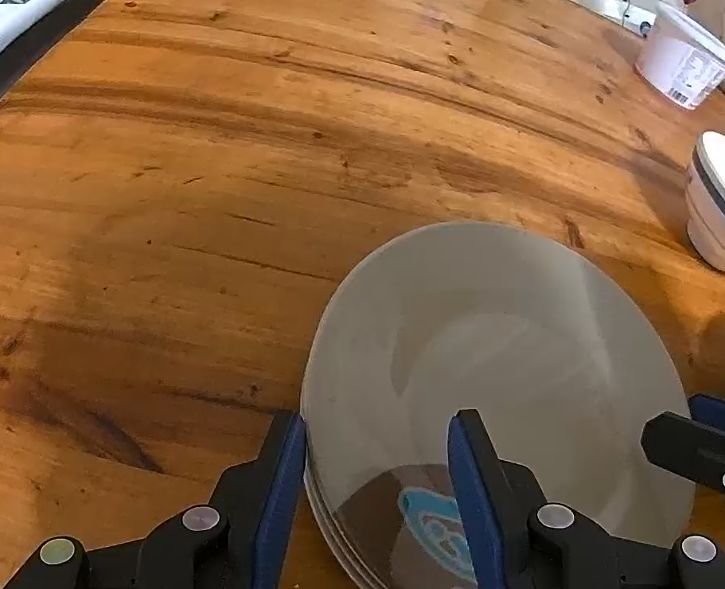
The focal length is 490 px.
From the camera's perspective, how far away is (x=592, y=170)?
293mm

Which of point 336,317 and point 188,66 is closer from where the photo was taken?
point 336,317

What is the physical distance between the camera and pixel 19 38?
0.29 metres

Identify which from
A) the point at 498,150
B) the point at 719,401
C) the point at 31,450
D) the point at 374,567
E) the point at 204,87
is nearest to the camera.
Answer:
the point at 374,567

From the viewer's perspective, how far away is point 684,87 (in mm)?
411

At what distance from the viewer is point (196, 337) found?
0.17m

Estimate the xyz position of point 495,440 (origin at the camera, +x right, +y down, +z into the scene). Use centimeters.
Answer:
(4.2, 4.6, 14.6)

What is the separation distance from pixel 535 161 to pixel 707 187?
0.365ft

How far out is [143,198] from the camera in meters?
0.20

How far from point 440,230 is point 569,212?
129mm

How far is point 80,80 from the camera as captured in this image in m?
0.23

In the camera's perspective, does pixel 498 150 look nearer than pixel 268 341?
No

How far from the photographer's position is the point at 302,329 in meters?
0.18

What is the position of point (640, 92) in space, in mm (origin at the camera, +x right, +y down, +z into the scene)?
(286, -210, 416)

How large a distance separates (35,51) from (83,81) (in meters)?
0.19

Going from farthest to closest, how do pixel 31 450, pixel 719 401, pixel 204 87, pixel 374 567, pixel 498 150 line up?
pixel 498 150 → pixel 204 87 → pixel 719 401 → pixel 31 450 → pixel 374 567

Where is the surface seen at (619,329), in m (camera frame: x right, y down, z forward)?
(0.101, 0.013, 0.174)

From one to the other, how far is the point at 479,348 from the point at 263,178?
0.12 metres

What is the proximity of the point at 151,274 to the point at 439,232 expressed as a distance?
0.363ft

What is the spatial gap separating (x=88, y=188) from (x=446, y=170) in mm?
180

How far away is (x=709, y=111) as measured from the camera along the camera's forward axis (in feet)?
1.57

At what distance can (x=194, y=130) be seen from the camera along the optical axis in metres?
0.23

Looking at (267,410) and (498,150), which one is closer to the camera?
(267,410)
